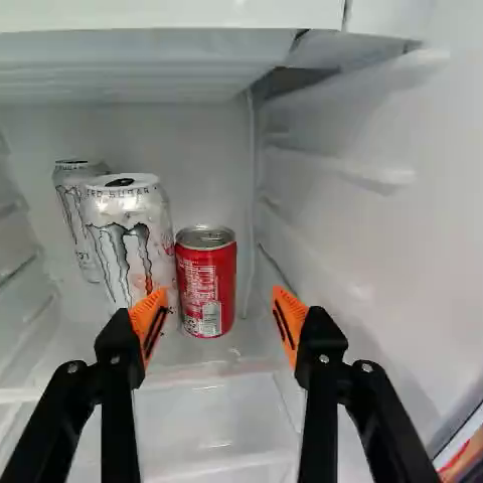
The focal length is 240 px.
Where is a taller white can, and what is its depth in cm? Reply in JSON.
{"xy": [128, 243], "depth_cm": 17.3}
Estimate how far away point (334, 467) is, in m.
0.08
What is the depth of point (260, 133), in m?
0.37
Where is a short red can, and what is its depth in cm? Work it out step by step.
Location: (205, 282)
Edge pixels: (177, 282), (235, 282)
Size in the image = 235 - 177 = 58 px
Real size: about 5.4 cm
Distance from the camera = focal length * real size / size in the image = 240 * 5.4 / 58 = 22.3 cm
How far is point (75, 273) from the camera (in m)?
0.43
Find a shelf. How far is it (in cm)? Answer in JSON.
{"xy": [89, 76], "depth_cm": 18.1}
